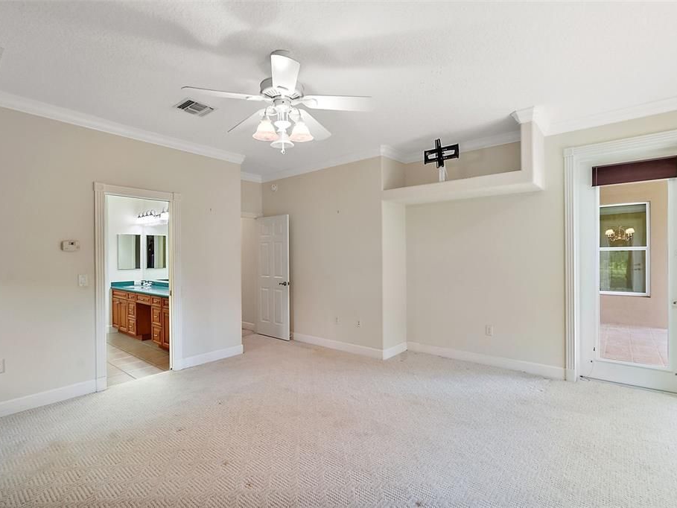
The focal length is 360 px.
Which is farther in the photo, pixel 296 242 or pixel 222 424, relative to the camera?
pixel 296 242

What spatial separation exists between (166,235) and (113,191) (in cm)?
306

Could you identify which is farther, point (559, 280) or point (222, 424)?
point (559, 280)

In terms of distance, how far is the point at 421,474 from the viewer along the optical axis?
2.21 meters

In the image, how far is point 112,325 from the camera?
627 cm

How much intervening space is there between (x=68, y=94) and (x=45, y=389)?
8.53ft

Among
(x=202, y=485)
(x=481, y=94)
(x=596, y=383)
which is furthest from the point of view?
(x=596, y=383)

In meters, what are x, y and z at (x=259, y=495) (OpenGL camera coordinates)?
(-0.45, -1.37, -2.03)

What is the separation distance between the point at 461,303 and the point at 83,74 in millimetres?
4391

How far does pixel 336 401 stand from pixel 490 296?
7.39 feet

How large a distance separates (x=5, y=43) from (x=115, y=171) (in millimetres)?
1549

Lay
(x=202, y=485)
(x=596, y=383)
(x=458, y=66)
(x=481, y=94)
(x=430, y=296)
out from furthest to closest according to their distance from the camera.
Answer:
(x=430, y=296) → (x=596, y=383) → (x=481, y=94) → (x=458, y=66) → (x=202, y=485)

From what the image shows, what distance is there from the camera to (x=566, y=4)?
1.98m

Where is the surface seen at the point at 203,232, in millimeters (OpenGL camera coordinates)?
(-1694, 275, -4492)

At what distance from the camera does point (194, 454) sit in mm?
2426

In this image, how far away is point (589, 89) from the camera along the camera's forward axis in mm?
3010

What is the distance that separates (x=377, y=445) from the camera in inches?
99.8

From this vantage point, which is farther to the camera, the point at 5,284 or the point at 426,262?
the point at 426,262

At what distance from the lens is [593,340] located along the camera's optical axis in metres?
3.82

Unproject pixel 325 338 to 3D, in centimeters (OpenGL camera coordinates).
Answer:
(-19, -124, -525)

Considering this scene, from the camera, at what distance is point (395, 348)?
482cm

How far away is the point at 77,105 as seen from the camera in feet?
10.5

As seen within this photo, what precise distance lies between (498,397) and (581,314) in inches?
54.7
